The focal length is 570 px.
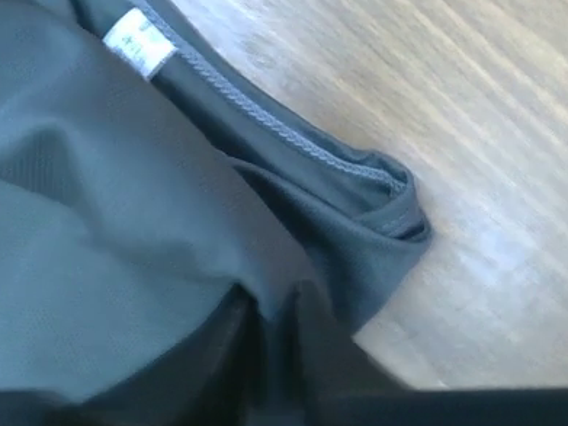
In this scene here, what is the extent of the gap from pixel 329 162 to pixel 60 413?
0.170 m

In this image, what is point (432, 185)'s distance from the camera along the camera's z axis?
0.659ft

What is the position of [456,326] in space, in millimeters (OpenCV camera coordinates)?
(63, 41, 207)

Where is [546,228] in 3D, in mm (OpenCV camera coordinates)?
(93, 6, 198)

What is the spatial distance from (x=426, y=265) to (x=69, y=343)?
12.7 cm

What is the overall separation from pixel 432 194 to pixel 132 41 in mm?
119

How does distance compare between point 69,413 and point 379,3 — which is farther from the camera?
point 379,3

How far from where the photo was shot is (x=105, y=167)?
163 mm

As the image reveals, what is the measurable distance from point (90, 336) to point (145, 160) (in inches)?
2.69

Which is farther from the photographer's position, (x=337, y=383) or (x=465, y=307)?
(x=465, y=307)

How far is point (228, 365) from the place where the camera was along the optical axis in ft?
0.311

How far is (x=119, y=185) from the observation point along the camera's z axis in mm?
163

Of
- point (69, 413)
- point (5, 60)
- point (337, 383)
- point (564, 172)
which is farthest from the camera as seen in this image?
point (564, 172)

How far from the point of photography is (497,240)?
20.1cm

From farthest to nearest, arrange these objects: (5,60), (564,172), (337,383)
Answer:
1. (564,172)
2. (5,60)
3. (337,383)

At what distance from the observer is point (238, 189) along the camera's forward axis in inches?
6.57

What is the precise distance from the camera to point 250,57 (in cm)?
20.3

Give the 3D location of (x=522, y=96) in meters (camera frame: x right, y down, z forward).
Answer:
(0.082, -0.040, 0.193)

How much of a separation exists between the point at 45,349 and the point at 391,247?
12.3 cm

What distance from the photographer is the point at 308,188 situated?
206mm

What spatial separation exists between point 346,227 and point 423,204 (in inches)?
1.16

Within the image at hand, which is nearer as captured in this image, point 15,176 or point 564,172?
point 15,176

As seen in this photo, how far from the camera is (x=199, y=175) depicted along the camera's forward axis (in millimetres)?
162
